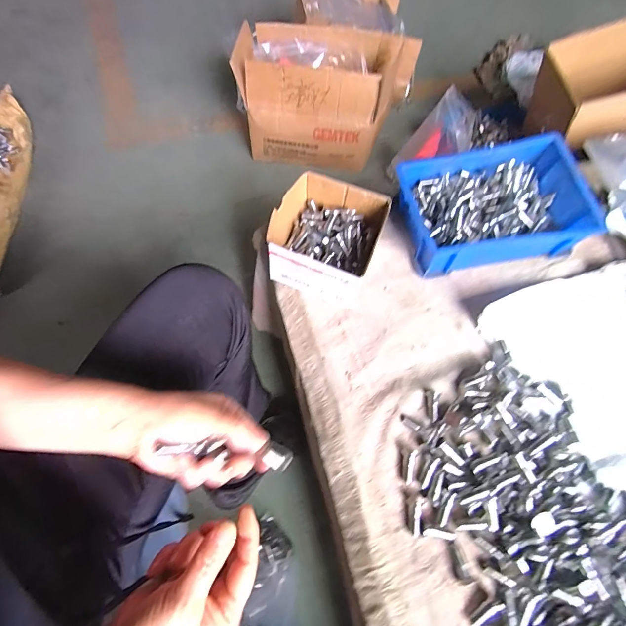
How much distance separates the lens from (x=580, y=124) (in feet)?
2.44

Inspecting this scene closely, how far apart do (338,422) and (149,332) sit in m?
0.24

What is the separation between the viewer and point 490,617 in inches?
13.39

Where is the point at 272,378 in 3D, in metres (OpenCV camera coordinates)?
(-0.089, 0.145, 0.767)

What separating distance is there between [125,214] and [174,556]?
3.104 feet

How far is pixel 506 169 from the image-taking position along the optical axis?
21.26 inches

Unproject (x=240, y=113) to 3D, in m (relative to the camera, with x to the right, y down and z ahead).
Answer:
(-0.253, -0.691, 1.200)

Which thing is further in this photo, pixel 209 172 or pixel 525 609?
pixel 209 172

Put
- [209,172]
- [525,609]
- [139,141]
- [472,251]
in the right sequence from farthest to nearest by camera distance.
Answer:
[139,141] → [209,172] → [472,251] → [525,609]

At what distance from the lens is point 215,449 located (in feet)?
0.96

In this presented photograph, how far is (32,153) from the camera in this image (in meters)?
1.05

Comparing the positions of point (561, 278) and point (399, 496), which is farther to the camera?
point (561, 278)

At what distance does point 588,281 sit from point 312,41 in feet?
3.04

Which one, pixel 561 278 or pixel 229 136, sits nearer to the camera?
pixel 561 278

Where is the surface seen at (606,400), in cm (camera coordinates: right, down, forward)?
(39.3, 11.7, 46.4)

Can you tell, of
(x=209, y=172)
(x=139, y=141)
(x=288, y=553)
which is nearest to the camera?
(x=288, y=553)

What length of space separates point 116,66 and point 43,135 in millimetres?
470

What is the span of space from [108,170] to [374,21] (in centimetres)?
91.4

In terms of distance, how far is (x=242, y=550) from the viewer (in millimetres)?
269

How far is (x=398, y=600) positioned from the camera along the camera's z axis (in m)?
0.35

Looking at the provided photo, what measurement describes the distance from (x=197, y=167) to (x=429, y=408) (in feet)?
3.31

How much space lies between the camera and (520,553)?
359mm

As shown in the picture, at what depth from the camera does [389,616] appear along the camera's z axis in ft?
1.14
